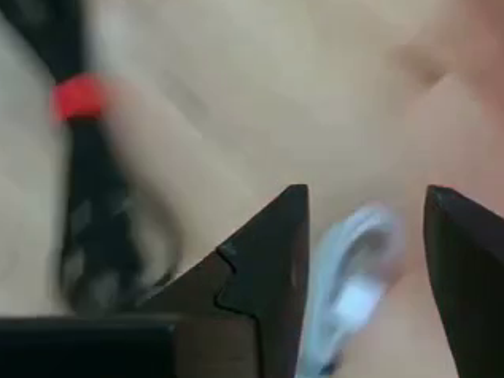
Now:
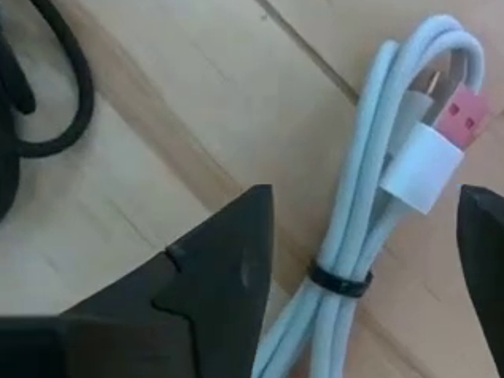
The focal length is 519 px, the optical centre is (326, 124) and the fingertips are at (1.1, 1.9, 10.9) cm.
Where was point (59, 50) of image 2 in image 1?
[161, 228]
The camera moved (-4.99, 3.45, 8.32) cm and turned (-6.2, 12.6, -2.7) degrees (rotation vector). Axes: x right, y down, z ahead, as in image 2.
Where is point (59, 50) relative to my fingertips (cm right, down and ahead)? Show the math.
Match in image 1: (161, 228)
Lens distortion: small
Without the rotation = (161, 228) rotated by (6.2, -12.6, 2.7) degrees = (23, 167)
Disparity in y = 167 - 50 = 117 px
Pixels from centre = 167 - 124 = 43 px
Depth = (focal length * move down - pixels from centre * move ahead) / disparity = (519 * 3.45 - 43 * 8.32) / 117 = (1790.55 - 357.76) / 117 = 1432.79 / 117 = 12.2 cm
Right of the camera = (x - centre x) * depth / focal length = (59 - 326) * 12.2 / 519 = -6.3 cm
Down from the camera = (y - centre y) * depth / focal length = (50 - 124) * 12.2 / 519 = -1.7 cm
Offset = (right, down, depth) - fingertips = (-6.3, -1.7, 12.2) - (1.1, 1.9, 10.9) = (-7.4, -3.6, 1.3) cm
Between the fingers? no
